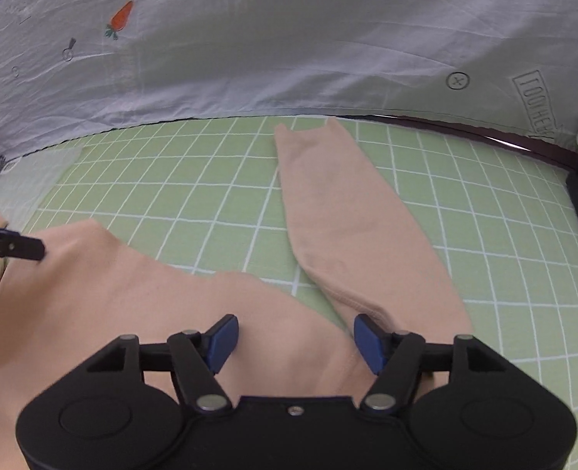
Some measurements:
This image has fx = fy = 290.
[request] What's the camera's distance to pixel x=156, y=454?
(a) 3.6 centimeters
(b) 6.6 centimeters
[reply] a
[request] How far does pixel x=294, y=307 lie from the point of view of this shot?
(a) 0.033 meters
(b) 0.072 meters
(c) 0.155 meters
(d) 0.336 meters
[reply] c
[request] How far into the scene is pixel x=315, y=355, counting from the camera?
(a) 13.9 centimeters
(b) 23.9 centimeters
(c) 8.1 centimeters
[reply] a
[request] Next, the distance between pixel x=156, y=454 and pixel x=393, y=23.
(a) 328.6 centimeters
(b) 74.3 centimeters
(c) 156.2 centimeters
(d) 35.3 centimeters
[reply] d
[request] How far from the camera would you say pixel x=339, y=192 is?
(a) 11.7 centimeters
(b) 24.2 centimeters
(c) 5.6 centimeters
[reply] b
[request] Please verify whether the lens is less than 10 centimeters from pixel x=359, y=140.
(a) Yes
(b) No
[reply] b
